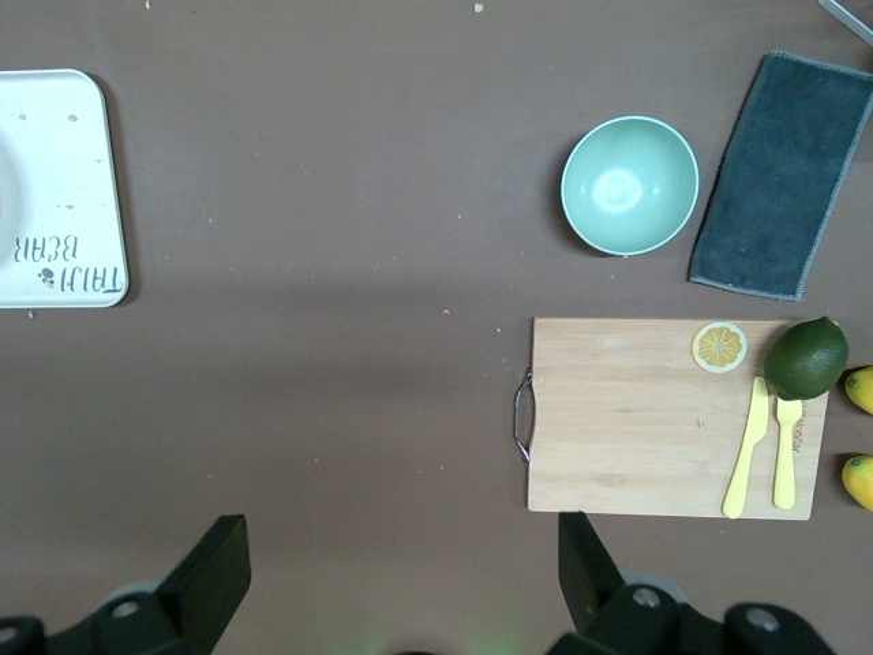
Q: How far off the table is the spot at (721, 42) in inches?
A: 0.0 inches
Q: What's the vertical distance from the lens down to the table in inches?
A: 23.5 inches
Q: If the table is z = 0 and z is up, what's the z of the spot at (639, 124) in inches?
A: 1.5 inches
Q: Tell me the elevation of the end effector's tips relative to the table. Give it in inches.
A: 17.7 inches
